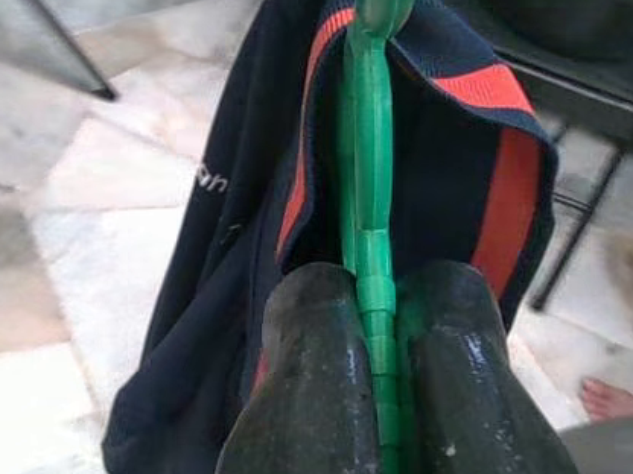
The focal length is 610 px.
So how far away from us is the point at (119, 50) in this picture?
A. 1206 mm B. 625 mm
-> A
how much farther is the point at (577, 22) compared to the point at (513, 430)
A. 751 mm B. 1113 mm
-> A
Which one is more in the foreground, the point at (8, 420) or the point at (492, 301)?
A. the point at (8, 420) B. the point at (492, 301)
-> B
Pick the farther one: the point at (402, 354) or the point at (3, 196).
A. the point at (402, 354) B. the point at (3, 196)
-> B
